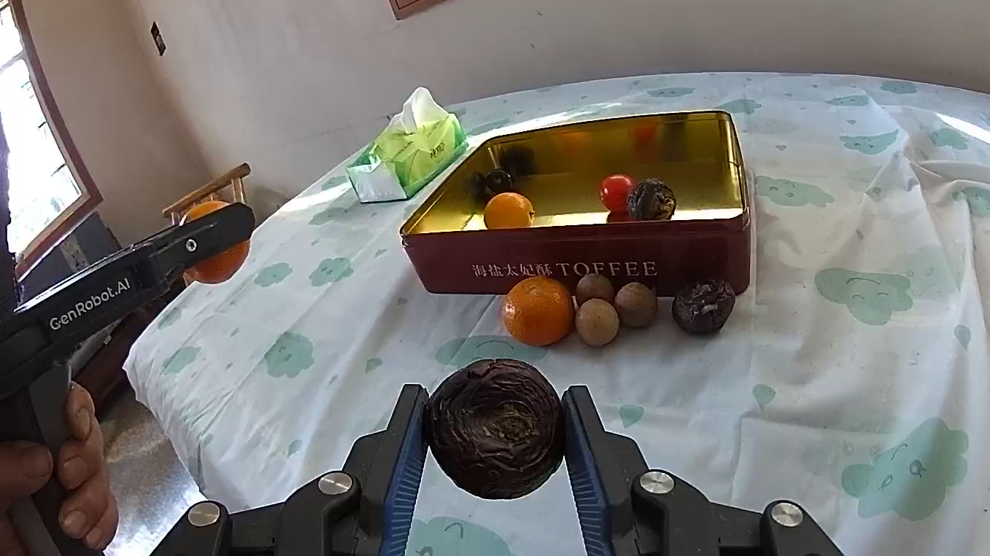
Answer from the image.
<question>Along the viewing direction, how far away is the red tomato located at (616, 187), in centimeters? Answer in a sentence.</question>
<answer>The range from the camera to the red tomato located at (616, 187) is 32.4 centimeters.</answer>
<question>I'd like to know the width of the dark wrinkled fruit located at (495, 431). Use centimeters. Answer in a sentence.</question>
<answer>In reality, the dark wrinkled fruit located at (495, 431) is 3.5 centimeters wide.</answer>
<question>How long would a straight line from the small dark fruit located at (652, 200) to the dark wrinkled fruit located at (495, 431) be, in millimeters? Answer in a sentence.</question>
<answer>The vector from the small dark fruit located at (652, 200) to the dark wrinkled fruit located at (495, 431) has a length of 227 millimeters.</answer>
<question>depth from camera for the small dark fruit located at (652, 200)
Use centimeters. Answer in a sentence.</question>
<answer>Looking through the camera, the small dark fruit located at (652, 200) is about 28.5 centimeters away.</answer>
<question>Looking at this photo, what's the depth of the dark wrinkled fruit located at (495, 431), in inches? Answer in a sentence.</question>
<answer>Relative to the camera, the dark wrinkled fruit located at (495, 431) sits at a depth of 4.2 inches.</answer>
